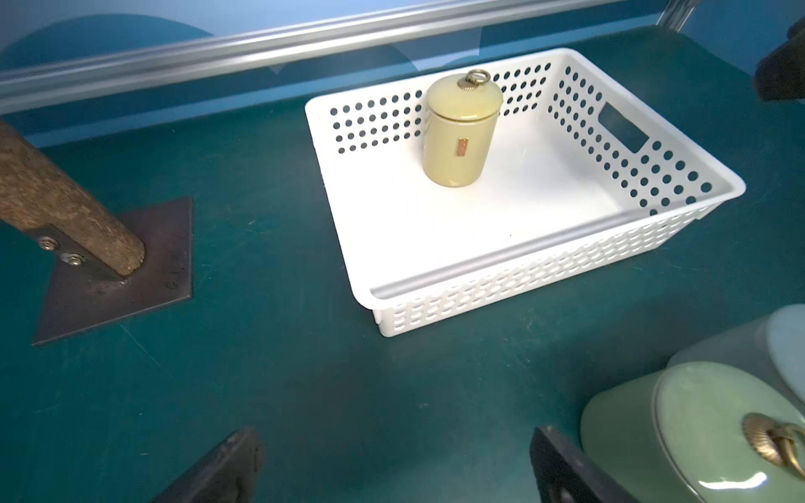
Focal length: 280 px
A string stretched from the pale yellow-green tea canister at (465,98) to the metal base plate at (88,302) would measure 41.3 centimeters.
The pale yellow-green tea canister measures 6.9 centimeters across.
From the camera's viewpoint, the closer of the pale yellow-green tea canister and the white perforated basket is the pale yellow-green tea canister.
